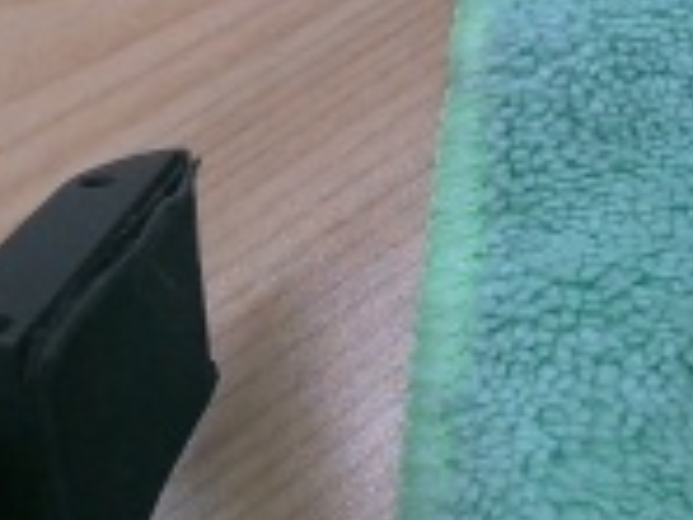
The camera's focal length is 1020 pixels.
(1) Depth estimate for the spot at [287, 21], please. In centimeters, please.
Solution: Around 13.1cm.
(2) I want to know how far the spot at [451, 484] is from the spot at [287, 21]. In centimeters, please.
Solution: Estimated: 6.7cm.
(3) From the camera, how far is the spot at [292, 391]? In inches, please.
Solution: The camera is 4.4in from the spot at [292, 391].
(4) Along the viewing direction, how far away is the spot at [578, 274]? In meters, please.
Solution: The camera is 0.096m from the spot at [578, 274].
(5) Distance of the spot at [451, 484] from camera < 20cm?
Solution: yep
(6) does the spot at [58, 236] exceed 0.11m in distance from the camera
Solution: nope
